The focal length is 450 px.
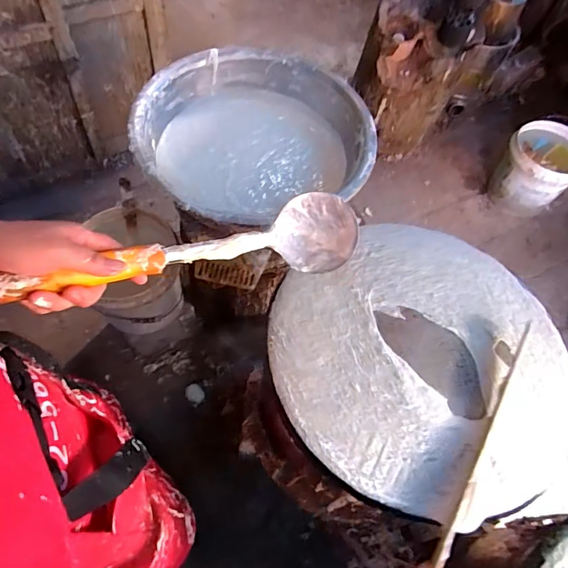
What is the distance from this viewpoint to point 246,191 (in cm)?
96.9

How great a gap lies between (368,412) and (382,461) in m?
0.052

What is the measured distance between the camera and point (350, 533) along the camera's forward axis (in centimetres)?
81.4

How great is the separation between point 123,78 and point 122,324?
92.1cm

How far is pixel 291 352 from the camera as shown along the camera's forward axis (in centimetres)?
55.4

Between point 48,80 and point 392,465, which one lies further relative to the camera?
point 48,80

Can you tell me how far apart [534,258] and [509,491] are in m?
1.579

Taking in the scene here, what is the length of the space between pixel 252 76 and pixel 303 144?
232 millimetres

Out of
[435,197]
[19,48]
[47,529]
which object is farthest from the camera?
[435,197]

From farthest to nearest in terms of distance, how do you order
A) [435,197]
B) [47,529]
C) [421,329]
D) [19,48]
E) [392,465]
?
[435,197] > [19,48] > [421,329] > [392,465] > [47,529]

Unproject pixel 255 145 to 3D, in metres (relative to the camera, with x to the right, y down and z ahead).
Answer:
(-0.068, -0.318, 1.033)

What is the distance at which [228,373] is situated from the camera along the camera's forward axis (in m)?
1.380

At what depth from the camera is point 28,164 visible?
1.578m

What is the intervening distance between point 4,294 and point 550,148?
1.941m

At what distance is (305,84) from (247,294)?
0.526 metres

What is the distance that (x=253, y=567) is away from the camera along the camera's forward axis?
1.238 meters

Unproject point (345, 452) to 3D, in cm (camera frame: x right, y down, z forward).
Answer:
(6.6, 18.5, 50.5)

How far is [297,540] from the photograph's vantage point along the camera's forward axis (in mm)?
1246

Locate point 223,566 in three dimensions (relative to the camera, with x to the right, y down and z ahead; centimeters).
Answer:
(-16.9, 78.4, 125.7)

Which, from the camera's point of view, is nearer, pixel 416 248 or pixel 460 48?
pixel 416 248

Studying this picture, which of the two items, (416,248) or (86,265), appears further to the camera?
(416,248)

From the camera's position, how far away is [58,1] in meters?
1.219

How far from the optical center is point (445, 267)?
64.4 centimetres
